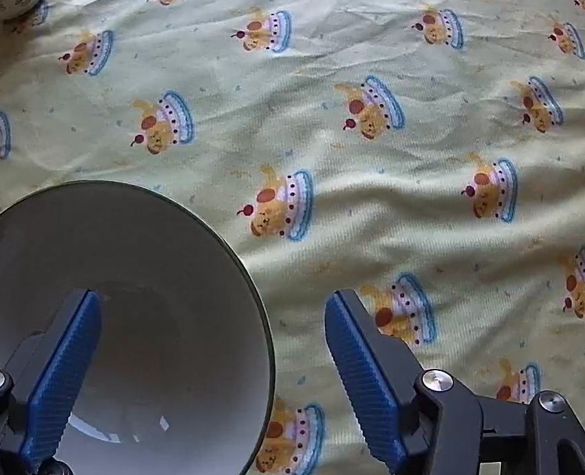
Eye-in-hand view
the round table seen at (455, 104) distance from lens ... 0.228 m
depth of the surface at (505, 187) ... 0.213 m
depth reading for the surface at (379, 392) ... 0.083 m
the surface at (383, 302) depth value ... 0.199 m
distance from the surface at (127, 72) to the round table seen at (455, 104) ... 0.201 m
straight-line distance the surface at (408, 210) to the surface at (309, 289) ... 0.064 m
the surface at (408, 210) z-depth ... 0.210 m
